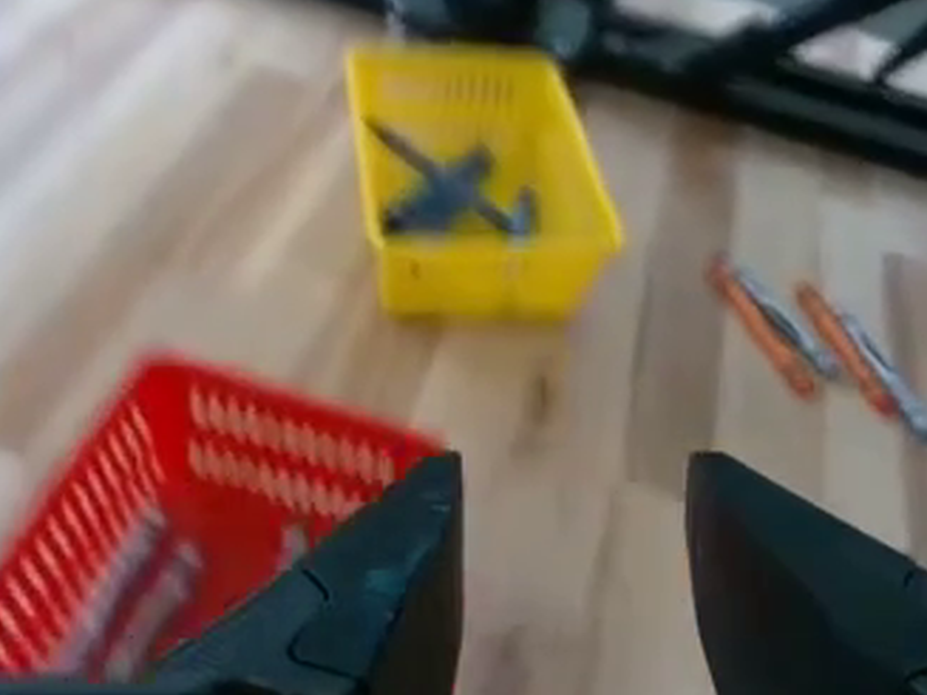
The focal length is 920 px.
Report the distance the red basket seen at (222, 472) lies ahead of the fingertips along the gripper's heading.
208 mm

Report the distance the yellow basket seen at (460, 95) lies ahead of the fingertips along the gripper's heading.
418 mm

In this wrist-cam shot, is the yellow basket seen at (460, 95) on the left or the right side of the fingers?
left

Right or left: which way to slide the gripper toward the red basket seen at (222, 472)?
left

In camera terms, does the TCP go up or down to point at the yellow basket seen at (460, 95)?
up

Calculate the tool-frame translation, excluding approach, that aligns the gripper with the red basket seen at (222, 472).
115 mm to the left, then 108 mm down

